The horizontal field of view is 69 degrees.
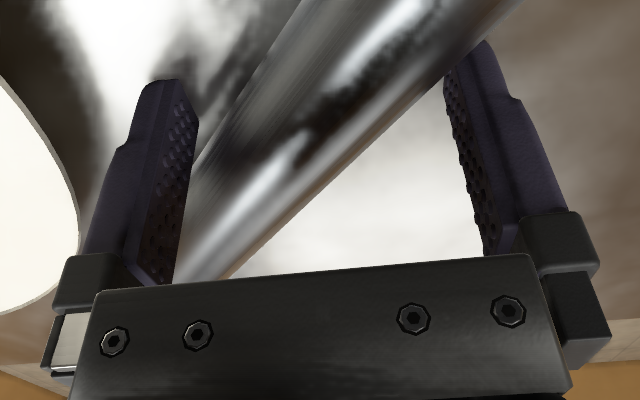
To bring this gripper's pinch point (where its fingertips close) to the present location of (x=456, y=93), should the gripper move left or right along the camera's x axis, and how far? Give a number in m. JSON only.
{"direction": "right", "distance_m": 0.034}

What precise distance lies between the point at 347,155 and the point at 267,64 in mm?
26

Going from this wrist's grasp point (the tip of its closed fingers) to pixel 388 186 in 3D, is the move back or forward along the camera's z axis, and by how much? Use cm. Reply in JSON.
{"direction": "forward", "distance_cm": 3.8}

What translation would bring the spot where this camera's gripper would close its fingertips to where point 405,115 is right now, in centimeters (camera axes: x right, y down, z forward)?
(2.7, 0.7, 1.0)

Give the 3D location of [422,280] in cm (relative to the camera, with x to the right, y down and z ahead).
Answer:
(1.5, 1.2, 6.9)

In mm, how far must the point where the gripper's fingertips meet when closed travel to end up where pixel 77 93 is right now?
64

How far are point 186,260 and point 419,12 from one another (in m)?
0.101

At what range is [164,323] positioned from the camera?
7.1 cm

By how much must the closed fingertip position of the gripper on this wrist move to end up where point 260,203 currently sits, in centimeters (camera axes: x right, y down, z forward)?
(-1.3, 3.2, -0.9)

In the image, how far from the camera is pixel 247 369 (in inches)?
2.57

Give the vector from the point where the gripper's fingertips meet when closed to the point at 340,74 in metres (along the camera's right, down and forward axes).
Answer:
(0.006, 0.008, -0.039)

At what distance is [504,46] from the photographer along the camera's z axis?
11.8 centimetres

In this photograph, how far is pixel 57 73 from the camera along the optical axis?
0.121 meters

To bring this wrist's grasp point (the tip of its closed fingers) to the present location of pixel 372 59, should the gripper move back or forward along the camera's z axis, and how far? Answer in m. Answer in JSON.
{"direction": "back", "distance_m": 0.043}

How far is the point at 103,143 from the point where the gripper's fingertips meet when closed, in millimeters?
68

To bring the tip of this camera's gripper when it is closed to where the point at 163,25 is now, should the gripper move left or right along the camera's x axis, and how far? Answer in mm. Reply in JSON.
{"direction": "left", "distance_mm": 35}

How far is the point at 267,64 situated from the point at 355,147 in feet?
0.086

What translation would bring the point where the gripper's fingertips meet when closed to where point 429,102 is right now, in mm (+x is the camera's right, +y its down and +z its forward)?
(33, 4, 6)

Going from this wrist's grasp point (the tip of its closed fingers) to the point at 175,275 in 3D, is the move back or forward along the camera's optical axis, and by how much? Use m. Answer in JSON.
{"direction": "forward", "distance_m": 0.024}

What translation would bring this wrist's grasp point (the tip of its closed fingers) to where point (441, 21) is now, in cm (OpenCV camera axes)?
(2.2, 0.2, -5.0)
